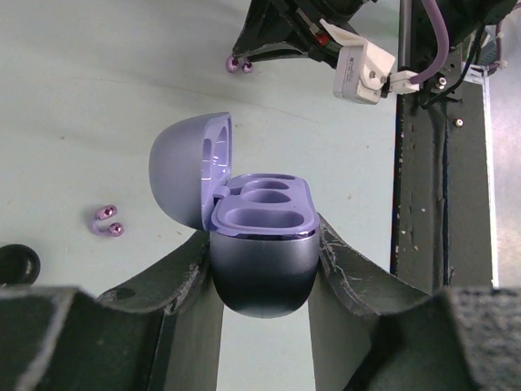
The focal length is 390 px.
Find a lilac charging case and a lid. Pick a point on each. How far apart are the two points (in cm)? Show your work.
Lilac charging case: at (252, 209), depth ≈ 10.2 cm
Lid: at (191, 156), depth ≈ 8.7 cm
Difference in the image plane ≈ 1.8 cm
Depth difference = 10.2 − 8.7 = 1.5 cm
Straight-line distance = √(difference in the image plane² + depth difference²) = √(1.8² + 1.5²) = 2.3 cm
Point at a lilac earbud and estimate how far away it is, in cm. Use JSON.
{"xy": [107, 210], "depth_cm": 34.7}
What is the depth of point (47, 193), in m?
0.347
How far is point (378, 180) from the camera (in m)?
0.439
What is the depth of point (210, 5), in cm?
45.6
